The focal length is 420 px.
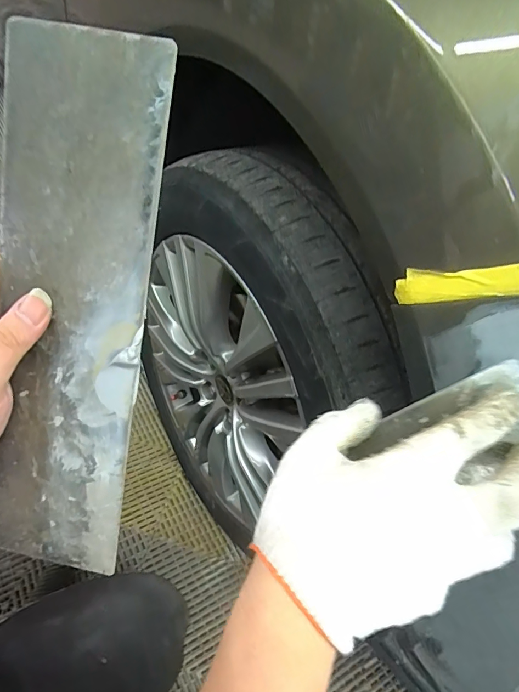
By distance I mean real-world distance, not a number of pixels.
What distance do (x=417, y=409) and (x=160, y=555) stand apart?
2.383 feet

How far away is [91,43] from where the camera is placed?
0.771ft

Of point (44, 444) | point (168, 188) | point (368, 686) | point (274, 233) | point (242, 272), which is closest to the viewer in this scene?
point (44, 444)

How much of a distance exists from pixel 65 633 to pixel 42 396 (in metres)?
0.37

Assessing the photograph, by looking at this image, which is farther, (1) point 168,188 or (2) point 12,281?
(1) point 168,188

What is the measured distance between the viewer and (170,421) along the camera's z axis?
35.47 inches

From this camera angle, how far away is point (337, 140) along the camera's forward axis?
99.8 centimetres

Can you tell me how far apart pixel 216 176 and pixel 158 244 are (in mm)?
206

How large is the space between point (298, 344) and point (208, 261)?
0.20m

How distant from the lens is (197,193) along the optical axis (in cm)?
53.5

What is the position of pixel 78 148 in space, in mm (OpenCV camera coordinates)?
(-102, -110, 243)

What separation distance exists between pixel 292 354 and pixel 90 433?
248mm

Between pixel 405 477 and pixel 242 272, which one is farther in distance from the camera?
pixel 242 272

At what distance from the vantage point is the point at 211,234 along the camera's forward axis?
0.54 meters

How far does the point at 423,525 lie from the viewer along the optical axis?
9.03 inches

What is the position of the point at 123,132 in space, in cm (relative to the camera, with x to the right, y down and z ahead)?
(-7.5, -11.6, 24.1)

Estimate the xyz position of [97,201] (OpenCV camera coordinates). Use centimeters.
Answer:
(-9.3, -8.2, 24.7)

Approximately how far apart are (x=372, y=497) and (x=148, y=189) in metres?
0.21

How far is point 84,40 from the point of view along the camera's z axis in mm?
234

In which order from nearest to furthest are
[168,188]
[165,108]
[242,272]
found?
1. [165,108]
2. [242,272]
3. [168,188]

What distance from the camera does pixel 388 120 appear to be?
0.89 meters

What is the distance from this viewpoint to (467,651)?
369mm

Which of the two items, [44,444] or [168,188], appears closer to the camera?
[44,444]
